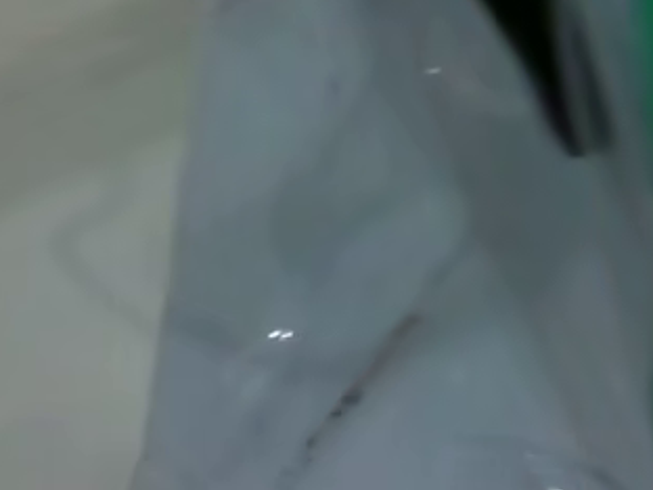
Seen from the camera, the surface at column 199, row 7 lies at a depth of 42.9cm.
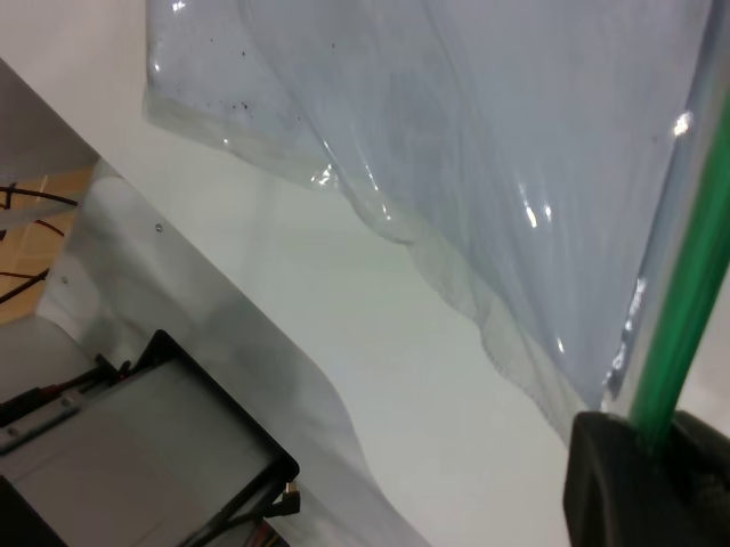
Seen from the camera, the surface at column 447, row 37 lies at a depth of 20.5cm.
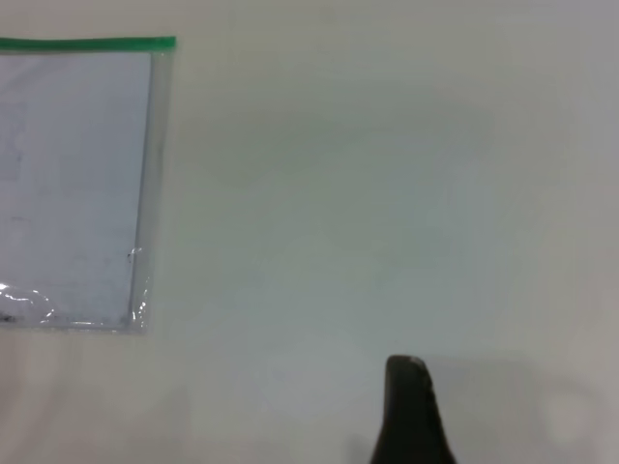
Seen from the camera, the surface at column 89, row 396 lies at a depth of 42.1cm.
